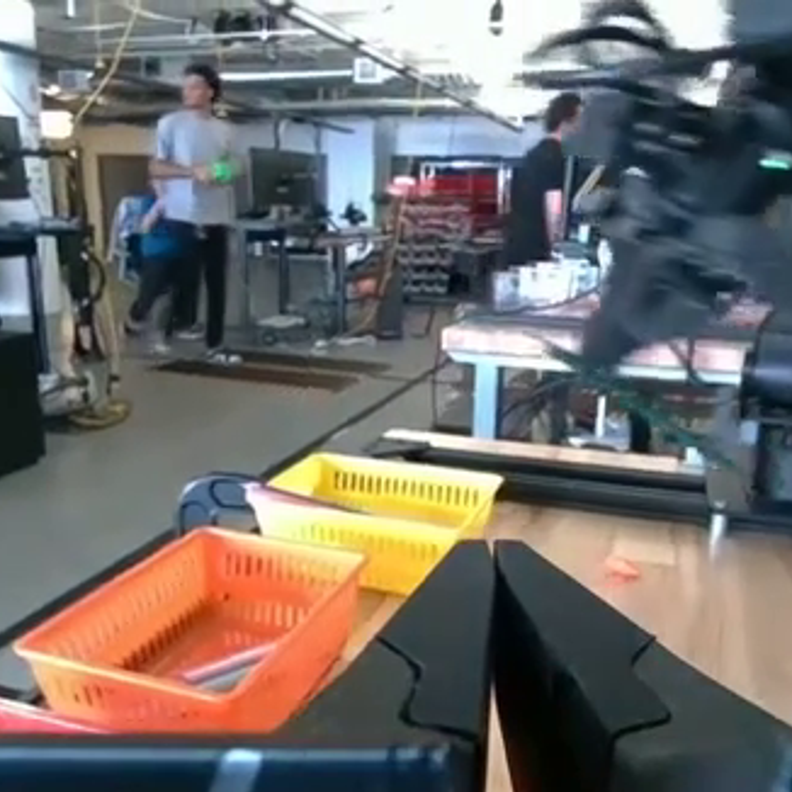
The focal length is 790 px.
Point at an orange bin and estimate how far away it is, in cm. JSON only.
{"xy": [234, 594], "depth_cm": 47.8}
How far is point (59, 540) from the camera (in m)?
2.703
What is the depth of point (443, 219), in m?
5.369
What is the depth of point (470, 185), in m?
5.294
